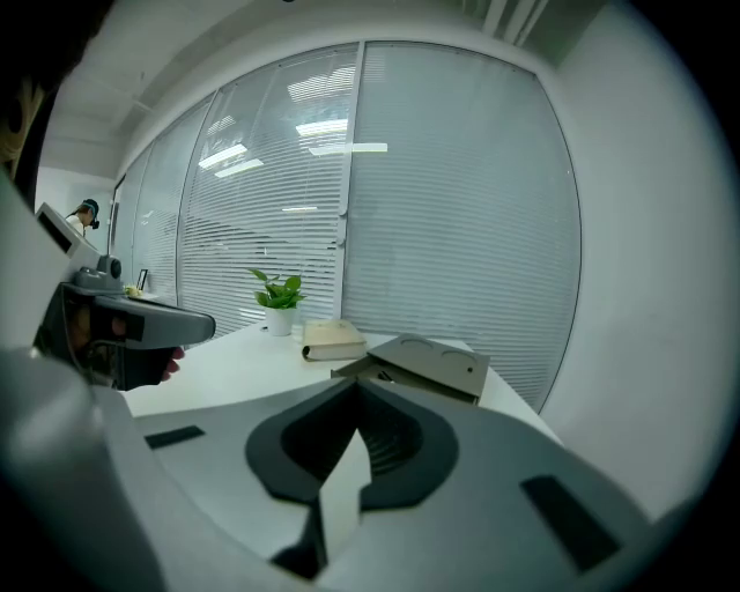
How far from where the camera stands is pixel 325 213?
59.6cm

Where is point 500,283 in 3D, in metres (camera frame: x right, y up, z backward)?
(0.492, 0.042, -0.557)

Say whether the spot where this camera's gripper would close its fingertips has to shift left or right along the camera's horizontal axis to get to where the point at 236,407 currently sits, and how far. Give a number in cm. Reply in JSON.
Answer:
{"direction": "left", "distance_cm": 4.9}

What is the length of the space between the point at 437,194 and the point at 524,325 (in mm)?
616

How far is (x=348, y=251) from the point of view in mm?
612

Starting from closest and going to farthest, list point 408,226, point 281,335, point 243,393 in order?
point 243,393 → point 281,335 → point 408,226

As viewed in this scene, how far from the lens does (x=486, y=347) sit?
1.944ft

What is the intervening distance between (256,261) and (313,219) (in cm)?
30.7

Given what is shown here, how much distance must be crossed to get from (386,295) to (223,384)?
52.5cm

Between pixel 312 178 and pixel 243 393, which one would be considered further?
pixel 312 178

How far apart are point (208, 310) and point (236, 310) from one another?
8.81 inches

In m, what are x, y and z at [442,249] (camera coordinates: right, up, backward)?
(0.261, 0.160, -0.570)

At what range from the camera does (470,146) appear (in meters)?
0.499

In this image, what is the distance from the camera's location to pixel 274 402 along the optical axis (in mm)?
68

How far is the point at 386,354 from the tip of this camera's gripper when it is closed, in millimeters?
277

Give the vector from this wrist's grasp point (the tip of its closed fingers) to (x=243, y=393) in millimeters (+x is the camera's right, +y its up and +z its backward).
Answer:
(-214, -123, -141)

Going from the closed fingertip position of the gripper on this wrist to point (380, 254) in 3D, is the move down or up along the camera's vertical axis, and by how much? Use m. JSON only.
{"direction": "up", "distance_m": 0.194}

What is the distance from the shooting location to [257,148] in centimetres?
58.4

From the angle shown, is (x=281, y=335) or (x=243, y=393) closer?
(x=243, y=393)

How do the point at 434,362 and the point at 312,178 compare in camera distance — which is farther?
the point at 312,178

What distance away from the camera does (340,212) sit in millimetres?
574

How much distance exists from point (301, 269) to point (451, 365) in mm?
578

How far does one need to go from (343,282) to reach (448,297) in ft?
1.236

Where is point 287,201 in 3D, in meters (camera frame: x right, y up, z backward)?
(-0.316, 0.368, -0.605)

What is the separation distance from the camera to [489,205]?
20.66 inches

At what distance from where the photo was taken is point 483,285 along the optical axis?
0.566m

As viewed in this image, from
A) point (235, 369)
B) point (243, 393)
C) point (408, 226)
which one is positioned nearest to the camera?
point (243, 393)
